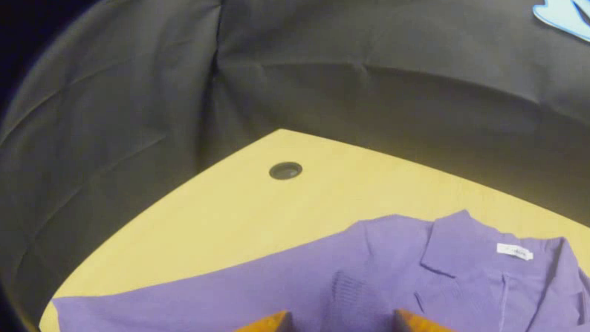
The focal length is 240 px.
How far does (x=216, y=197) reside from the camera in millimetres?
342

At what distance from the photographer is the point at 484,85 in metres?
0.25

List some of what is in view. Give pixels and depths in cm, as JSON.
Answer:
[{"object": "garment", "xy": [381, 284], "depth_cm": 16.9}, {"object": "wooden table", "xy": [330, 193], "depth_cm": 32.4}, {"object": "small white label", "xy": [513, 251], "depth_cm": 16.9}]

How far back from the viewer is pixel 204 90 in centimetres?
74.6

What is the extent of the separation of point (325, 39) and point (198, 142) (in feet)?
1.95

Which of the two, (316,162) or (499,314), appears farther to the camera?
(316,162)

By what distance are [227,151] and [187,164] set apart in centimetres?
15.8

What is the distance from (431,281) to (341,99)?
1.296ft

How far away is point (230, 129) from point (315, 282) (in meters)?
0.70

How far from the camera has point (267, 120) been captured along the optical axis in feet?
2.09

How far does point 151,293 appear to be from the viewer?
172mm

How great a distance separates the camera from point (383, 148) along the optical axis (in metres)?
0.43

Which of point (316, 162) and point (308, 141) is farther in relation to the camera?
point (308, 141)

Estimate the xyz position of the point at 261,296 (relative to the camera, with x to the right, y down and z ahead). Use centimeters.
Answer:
(-3.3, 11.9, 17.0)

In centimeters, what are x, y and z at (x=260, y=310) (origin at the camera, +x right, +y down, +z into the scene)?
(-3.4, 12.7, 15.8)

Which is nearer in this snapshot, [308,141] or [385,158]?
[385,158]

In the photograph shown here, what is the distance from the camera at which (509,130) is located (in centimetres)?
24.8

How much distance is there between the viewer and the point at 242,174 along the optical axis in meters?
0.40
